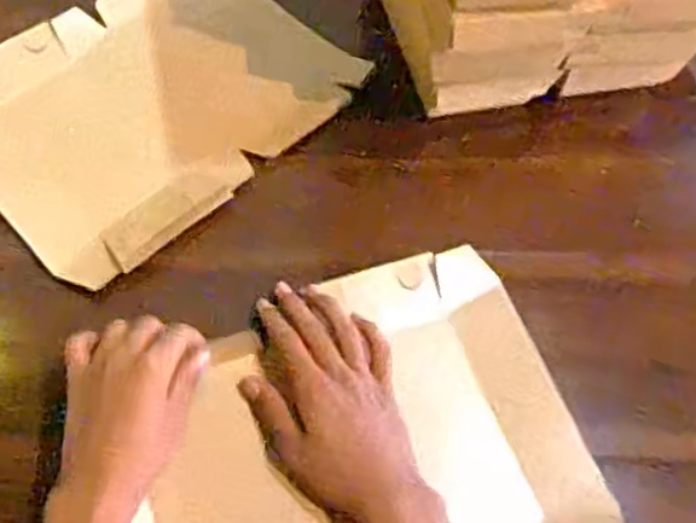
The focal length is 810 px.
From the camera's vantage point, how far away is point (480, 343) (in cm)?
61.3

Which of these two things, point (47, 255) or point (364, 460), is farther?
point (47, 255)

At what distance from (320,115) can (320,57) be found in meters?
0.063

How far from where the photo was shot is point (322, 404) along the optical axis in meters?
0.556

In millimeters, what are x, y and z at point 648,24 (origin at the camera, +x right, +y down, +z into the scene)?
(218, -175, 635)

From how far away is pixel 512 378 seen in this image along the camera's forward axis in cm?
59.5

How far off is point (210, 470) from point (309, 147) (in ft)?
0.923

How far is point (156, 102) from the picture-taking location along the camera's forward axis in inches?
26.91

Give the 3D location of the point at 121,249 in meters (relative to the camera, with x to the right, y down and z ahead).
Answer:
(-0.173, -0.009, 0.598)

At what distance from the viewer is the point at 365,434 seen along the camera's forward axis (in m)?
0.544

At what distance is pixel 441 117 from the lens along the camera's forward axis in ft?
2.320

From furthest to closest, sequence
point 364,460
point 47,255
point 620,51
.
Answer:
point 620,51
point 47,255
point 364,460

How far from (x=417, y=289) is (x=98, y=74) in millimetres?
335

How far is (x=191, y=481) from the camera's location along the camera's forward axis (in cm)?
54.3

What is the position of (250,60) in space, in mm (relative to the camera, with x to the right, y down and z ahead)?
(-87, -178, 713)

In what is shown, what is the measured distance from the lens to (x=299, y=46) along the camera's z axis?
717mm

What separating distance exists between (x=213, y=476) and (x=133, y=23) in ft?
1.382

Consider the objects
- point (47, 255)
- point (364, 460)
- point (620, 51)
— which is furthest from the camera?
point (620, 51)

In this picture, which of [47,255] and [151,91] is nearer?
[47,255]

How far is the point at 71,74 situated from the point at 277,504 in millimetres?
406

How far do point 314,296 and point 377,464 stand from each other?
134mm

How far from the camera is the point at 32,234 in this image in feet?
1.973

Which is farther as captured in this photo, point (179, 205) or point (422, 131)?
point (422, 131)
